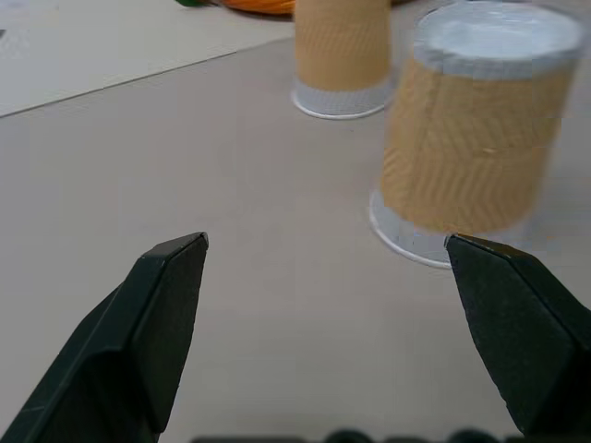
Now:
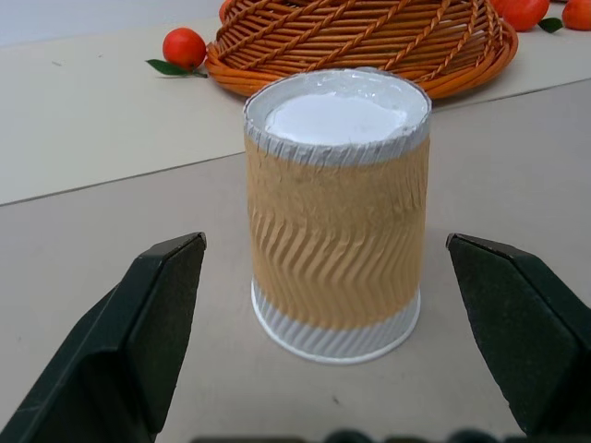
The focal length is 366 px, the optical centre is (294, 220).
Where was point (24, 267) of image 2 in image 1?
[158, 105]
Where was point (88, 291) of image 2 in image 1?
[207, 108]
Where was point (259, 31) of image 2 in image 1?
out of view
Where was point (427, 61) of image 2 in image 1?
out of view
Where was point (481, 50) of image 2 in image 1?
out of view
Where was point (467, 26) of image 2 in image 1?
out of view
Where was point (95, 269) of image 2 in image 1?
[206, 100]
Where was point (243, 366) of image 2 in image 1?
[313, 121]
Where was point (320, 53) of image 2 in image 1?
out of view
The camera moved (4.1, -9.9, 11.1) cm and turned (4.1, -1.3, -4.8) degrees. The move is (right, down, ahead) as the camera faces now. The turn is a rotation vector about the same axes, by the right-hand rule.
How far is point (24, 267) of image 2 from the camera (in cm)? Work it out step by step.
Match in image 1: (158, 105)
Lens distortion: small
Without the rotation = (158, 105) rotated by (-4.1, 1.3, 4.8) degrees = (179, 124)
Shift in x = 179 - 24 = 155 px
Pixels from centre = 179 - 294 = -115 px
Depth = (focal length * move right - pixels from centre * move ahead) / shift = (366 * 4.1 - (-115) * 11.1) / 155 = (1500.6 - (-1276.5)) / 155 = 2777.1 / 155 = 17.9 cm
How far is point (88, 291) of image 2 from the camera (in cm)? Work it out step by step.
Match in image 1: (207, 108)
Lens distortion: small
Without the rotation = (207, 108) rotated by (-4.1, 1.3, 4.8) degrees = (226, 130)
Shift in y = 130 - 291 = -161 px
Pixels from centre = 130 - 220 = -90 px
Depth = (focal length * move down - pixels from centre * move ahead) / shift = (366 * (-9.9) - (-90) * 11.1) / (-161) = (-3623.4 - (-999)) / (-161) = -2624.4 / (-161) = 16.3 cm
